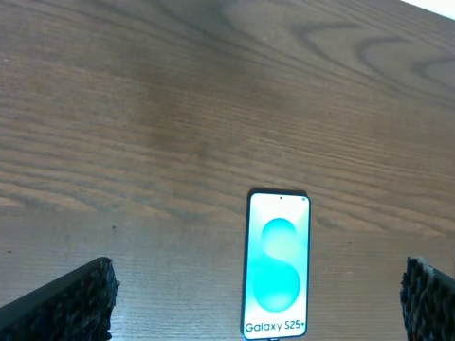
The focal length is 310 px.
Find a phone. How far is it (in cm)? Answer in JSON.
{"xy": [278, 217], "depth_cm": 34.9}
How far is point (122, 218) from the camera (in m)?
0.30
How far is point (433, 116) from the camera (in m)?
0.46
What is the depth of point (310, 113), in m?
0.39
